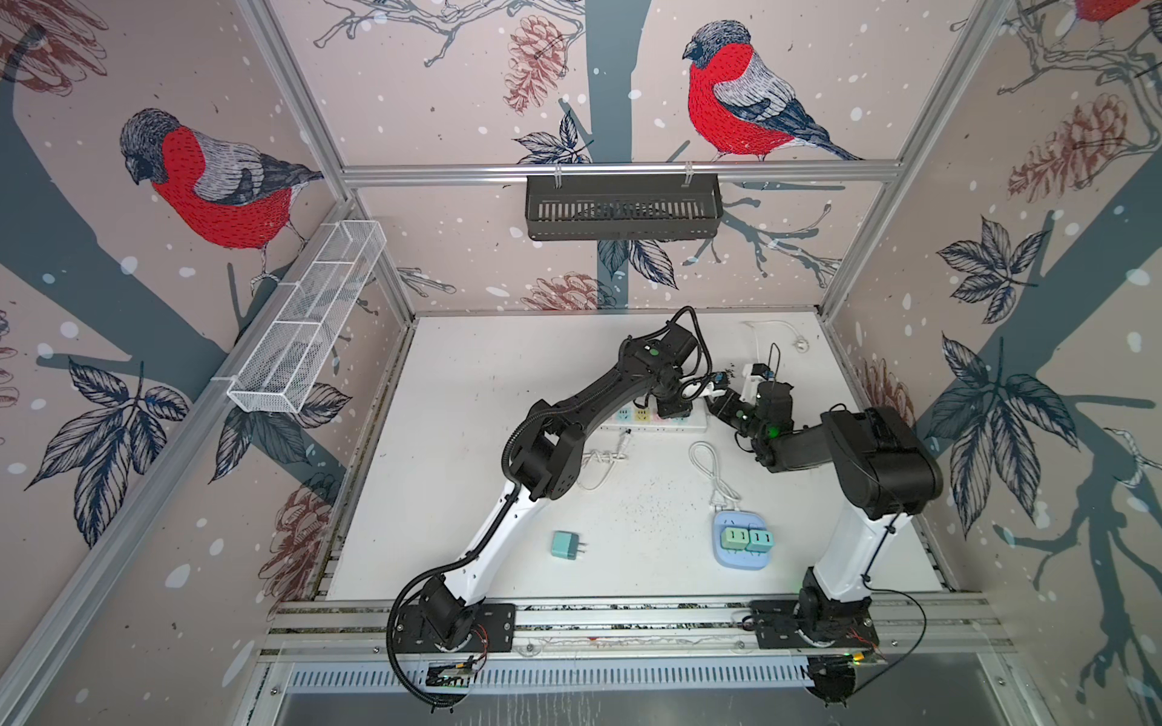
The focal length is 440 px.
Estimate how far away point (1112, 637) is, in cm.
58.0
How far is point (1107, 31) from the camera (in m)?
0.557
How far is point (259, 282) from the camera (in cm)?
76.0
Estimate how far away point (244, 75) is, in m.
0.728
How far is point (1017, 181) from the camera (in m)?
0.673
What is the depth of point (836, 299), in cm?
121.2
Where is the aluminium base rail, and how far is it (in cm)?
(717, 628), 75.8 cm
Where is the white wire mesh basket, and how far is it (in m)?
(278, 379), 0.709 m
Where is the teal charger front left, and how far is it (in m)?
(564, 545), 0.818 m
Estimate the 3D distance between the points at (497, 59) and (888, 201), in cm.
88.0
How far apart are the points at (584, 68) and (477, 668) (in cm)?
106.7
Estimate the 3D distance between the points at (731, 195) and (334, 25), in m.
0.839
